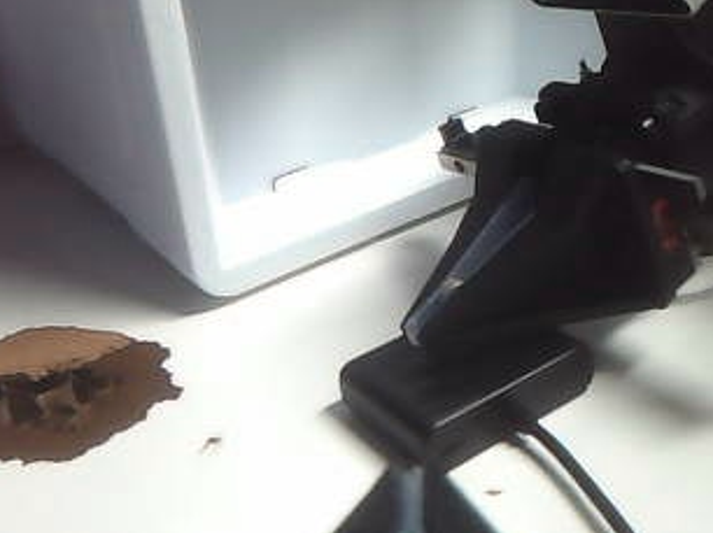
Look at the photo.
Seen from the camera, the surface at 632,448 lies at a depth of 33.8 cm.
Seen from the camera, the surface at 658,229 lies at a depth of 33.4 cm.
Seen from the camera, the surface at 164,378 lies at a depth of 40.8 cm.
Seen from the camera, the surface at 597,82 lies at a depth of 35.6 cm.
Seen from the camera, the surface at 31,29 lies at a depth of 51.3 cm.
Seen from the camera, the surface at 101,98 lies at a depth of 46.6 cm.
